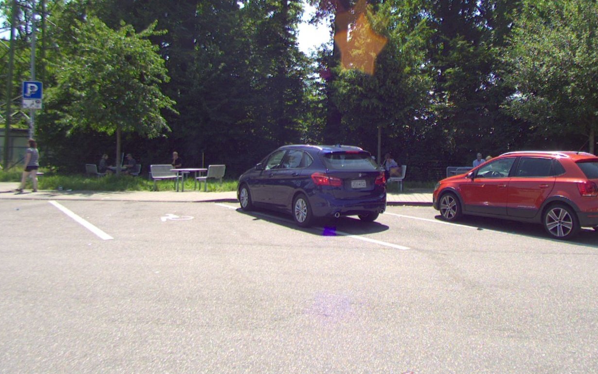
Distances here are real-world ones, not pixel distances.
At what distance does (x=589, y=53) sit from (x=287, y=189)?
12258 millimetres

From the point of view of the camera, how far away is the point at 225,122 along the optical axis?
29.3 meters

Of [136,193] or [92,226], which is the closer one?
[92,226]

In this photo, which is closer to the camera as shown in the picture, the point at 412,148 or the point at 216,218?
the point at 216,218

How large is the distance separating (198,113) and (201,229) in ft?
60.8

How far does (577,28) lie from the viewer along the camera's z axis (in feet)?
57.4

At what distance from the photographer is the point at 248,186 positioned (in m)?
11.5

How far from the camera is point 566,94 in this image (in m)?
16.8

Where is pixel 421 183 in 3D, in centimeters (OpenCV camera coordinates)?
(540, -15, 2113)

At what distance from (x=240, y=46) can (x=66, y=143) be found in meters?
12.6

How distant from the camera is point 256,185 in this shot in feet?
36.3

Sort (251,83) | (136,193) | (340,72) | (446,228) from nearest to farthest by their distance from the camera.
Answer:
(446,228), (136,193), (340,72), (251,83)

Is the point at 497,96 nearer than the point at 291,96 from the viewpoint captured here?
Yes

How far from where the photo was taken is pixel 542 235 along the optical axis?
831 cm

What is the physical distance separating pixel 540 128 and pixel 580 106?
207cm

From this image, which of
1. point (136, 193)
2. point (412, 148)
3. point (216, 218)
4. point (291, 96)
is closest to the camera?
point (216, 218)

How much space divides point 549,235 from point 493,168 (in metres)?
1.97

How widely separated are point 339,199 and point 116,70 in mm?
12595

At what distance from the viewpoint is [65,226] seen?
30.5 feet

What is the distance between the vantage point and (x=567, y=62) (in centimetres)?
1616

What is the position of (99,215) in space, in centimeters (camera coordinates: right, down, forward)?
(-432, 58, 1084)

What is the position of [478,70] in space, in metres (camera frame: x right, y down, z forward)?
(9.40, -5.85, 24.46)

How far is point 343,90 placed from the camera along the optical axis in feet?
58.4
